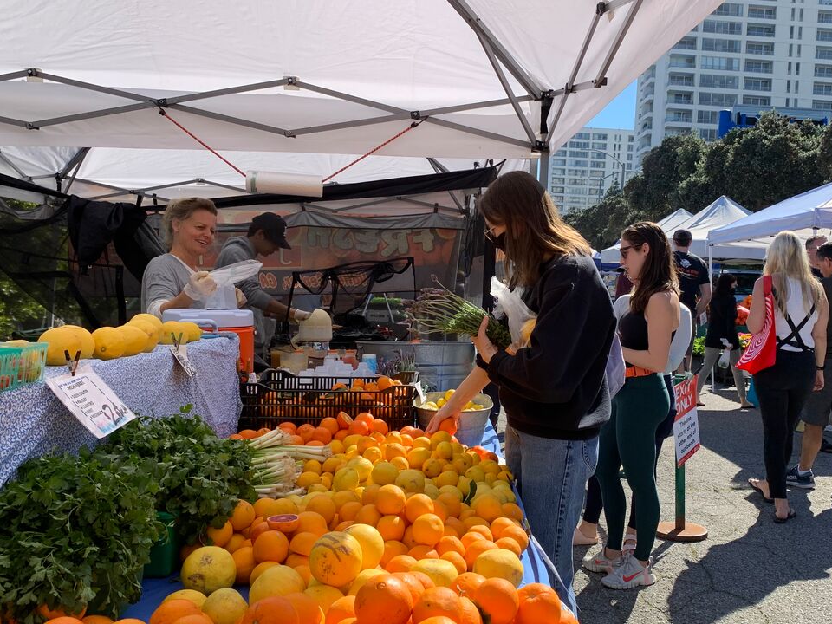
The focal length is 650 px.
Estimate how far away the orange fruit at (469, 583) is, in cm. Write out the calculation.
Opposite edges: (475, 573), (460, 594)
Actual size ≈ 5.7 cm
Size in the image = √((475 − 460)² + (594 − 573)²) = 26 px
Depth = focal length × actual size ÷ size in the image = 650 × 5.7 ÷ 26 = 142.5 cm
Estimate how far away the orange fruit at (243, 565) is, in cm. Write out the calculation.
Opposite edges: (242, 547), (246, 584)
Actual size ≈ 9.3 cm
Size in the image = √((246 − 242)² + (584 − 547)²) = 37 px
Depth = focal length × actual size ÷ size in the image = 650 × 9.3 ÷ 37 = 163.4 cm
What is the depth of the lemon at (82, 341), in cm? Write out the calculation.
Opposite edges: (73, 325), (92, 358)
Actual size ≈ 10.4 cm
Size in the image = √((92 − 73)² + (358 − 325)²) = 38 px
Depth = focal length × actual size ÷ size in the image = 650 × 10.4 ÷ 38 = 177.9 cm
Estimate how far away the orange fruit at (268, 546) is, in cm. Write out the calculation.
Opposite edges: (252, 546), (289, 546)
Actual size ≈ 9.2 cm
Size in the image = 289 − 252 = 37 px
Depth = focal length × actual size ÷ size in the image = 650 × 9.2 ÷ 37 = 161.6 cm
